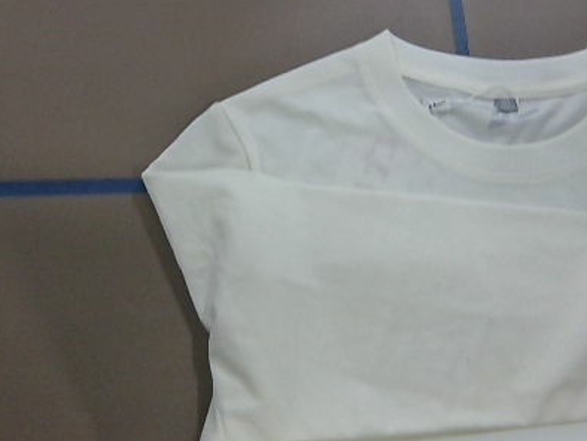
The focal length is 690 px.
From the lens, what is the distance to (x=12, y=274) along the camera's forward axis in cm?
42.1

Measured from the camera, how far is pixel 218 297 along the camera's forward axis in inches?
17.08

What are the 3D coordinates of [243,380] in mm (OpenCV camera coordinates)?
(-30, 95, 419)

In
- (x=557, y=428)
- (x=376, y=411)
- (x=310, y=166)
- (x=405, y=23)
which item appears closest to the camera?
(x=557, y=428)

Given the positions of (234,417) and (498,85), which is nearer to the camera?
(234,417)

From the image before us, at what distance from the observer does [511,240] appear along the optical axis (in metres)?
0.464

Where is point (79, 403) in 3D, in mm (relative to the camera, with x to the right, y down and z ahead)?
(-127, 108, 413)

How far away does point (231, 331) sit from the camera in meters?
0.425

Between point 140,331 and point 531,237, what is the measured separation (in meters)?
0.259

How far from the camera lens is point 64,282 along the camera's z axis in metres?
0.425

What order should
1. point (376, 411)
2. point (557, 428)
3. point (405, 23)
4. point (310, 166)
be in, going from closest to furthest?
point (557, 428) → point (376, 411) → point (310, 166) → point (405, 23)

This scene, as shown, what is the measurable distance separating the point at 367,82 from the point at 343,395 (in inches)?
8.11

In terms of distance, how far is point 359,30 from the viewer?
0.484 m

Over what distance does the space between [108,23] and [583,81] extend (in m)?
0.335

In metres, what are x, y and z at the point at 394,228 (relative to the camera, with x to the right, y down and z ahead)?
(0.065, 0.005, 0.454)

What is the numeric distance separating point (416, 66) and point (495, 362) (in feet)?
0.663

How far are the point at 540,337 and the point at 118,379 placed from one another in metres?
0.263

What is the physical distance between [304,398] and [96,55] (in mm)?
260

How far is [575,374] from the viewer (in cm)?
44.9

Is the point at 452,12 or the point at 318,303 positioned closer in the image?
the point at 318,303

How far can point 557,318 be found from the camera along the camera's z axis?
0.456m

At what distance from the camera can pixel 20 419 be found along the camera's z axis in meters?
0.407

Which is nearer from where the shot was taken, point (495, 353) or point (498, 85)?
point (495, 353)
